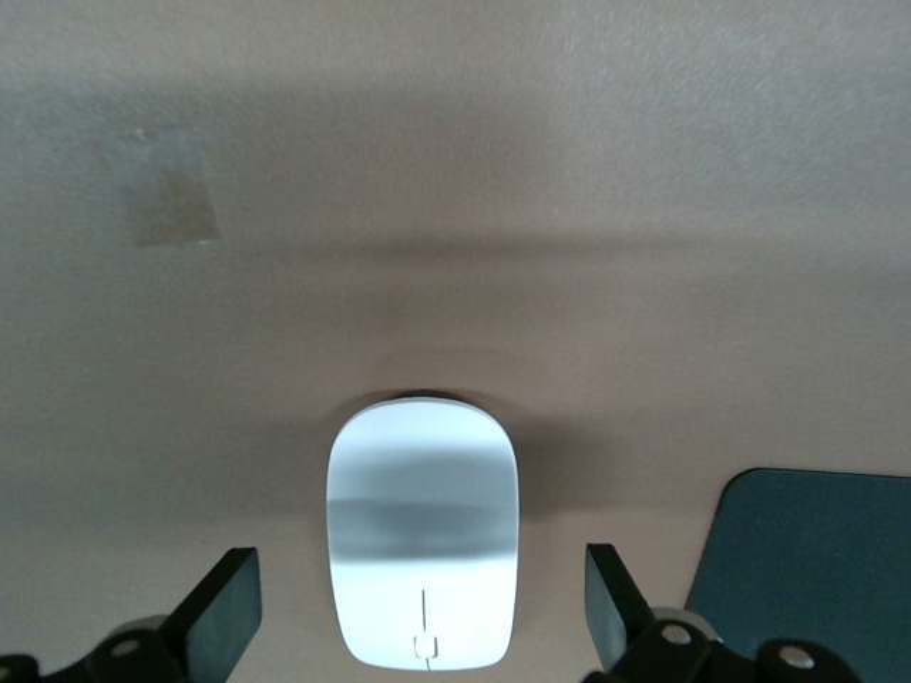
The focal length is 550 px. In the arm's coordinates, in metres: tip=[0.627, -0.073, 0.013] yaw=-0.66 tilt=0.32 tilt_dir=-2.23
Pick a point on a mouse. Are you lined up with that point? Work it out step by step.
Mouse: pixel (422, 480)
Spot straight below the gripper: (427, 530)
Offset right in the image ≈ -0.001 m
Offset up in the image ≈ 0.017 m
Image right, in the arm's axes = (cos(yaw), sin(yaw)) = (cos(-0.66), sin(-0.66)) = (0.790, -0.613)
Image up, in the arm's axes = (-sin(yaw), cos(yaw)) = (0.613, 0.790)
Move = offset right * image right + offset up * image up = -0.001 * (0.790, -0.613) + 0.017 * (0.613, 0.790) = (0.010, 0.014) m
New position = tip + move = (0.627, -0.073) + (0.010, 0.014) = (0.637, -0.059) m
Length of the move = sqrt(0.010^2 + 0.014^2) = 0.017 m
Lined up (within 0.02 m)? 0.017 < 0.02, so yes
